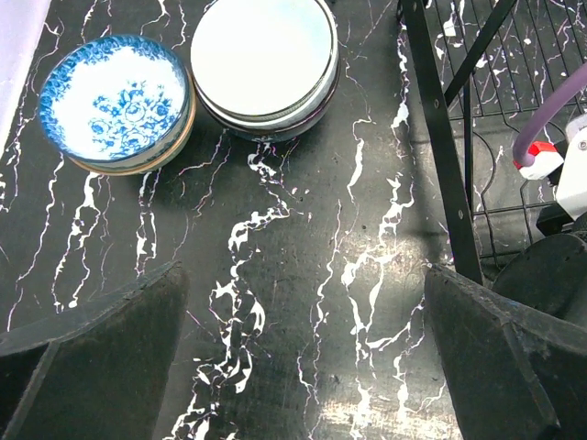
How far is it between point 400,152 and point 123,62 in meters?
0.260

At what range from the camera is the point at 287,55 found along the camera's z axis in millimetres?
299

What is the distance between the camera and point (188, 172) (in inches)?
15.12

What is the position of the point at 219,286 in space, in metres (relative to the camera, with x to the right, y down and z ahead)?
(-0.066, 0.060, 0.360)

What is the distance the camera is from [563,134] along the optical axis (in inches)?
14.41

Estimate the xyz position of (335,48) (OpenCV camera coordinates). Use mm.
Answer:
(32, -128, 295)

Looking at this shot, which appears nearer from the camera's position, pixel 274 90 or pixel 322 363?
pixel 274 90

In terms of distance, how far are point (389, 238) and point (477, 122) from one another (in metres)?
0.145

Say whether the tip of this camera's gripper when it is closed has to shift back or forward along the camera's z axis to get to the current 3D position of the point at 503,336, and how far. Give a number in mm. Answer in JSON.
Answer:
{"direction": "back", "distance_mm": 62}

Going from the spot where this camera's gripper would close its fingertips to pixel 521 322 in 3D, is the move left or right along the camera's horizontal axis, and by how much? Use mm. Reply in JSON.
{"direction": "right", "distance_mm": 46}

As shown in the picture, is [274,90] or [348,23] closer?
[274,90]

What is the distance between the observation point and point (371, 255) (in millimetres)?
356

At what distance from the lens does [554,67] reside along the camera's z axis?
382 mm

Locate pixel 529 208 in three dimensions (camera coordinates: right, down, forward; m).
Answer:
(0.219, -0.011, 0.355)

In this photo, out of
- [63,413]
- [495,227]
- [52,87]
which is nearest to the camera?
[63,413]

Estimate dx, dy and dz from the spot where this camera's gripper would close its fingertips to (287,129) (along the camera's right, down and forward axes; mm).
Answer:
(-9, -91, 170)

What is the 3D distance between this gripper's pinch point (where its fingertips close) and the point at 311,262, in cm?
21.1

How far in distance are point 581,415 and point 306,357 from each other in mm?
295

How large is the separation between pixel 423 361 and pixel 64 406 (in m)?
0.313

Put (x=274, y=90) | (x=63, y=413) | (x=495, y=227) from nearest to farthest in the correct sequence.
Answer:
(x=63, y=413), (x=274, y=90), (x=495, y=227)

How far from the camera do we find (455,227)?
31.6 cm

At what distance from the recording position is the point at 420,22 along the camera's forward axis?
340 millimetres

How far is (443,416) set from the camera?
32.4cm

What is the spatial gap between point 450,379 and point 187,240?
291 millimetres

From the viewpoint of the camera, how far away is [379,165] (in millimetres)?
373

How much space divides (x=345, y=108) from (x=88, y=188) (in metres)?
0.259

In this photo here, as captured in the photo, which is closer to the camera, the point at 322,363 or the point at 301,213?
the point at 322,363
